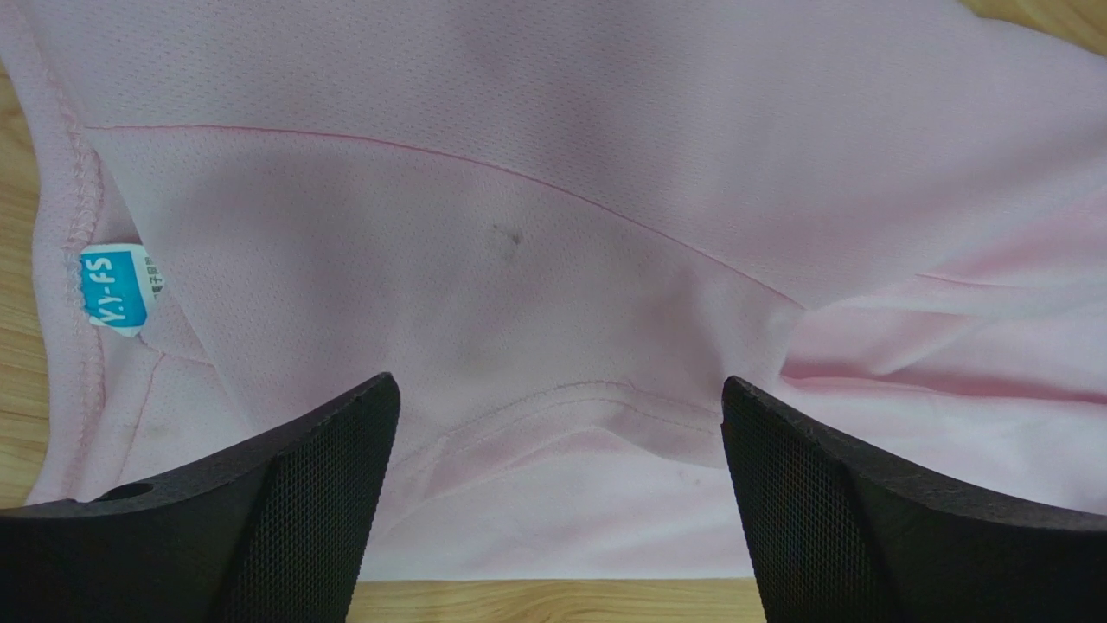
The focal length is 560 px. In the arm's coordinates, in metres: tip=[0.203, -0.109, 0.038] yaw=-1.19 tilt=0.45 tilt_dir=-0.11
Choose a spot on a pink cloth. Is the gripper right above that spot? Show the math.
Pink cloth: at (571, 206)
Where the gripper would land: (538, 335)
Gap right in the image ≈ 0.011 m
Gap up in the image ≈ 0.040 m
Image right, in the arm's axes = (cos(yaw), sin(yaw)) = (cos(-1.19), sin(-1.19)) = (0.372, -0.928)
Image up, in the arm's axes = (-sin(yaw), cos(yaw)) = (0.928, 0.372)
Move = gap right × image right + gap up × image up = 0.011 × (0.372, -0.928) + 0.040 × (0.928, 0.372) = (0.041, 0.005) m
Goal = tip + move = (0.203, -0.109) + (0.041, 0.005) = (0.244, -0.104) m
Distance to move = √(0.041² + 0.005²) = 0.041 m
Lined up (within 0.02 m)? 0.041 ≥ 0.02, so no
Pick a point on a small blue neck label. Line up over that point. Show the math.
Small blue neck label: at (121, 278)
Where the gripper would land: (538, 335)
Gap right in the image ≈ -0.109 m
Gap up in the image ≈ 0.027 m
Image right, in the arm's axes = (cos(yaw), sin(yaw)) = (cos(-1.19), sin(-1.19)) = (0.372, -0.928)
Image up, in the arm's axes = (-sin(yaw), cos(yaw)) = (0.928, 0.372)
Move = gap right × image right + gap up × image up = -0.109 × (0.372, -0.928) + 0.027 × (0.928, 0.372) = (-0.015, 0.111) m
Goal = tip + move = (0.203, -0.109) + (-0.015, 0.111) = (0.188, 0.002) m
Distance to move = √((-0.015)² + 0.111²) = 0.112 m
Lined up before moving (within 0.02 m)? 0.112 ≥ 0.02, so no
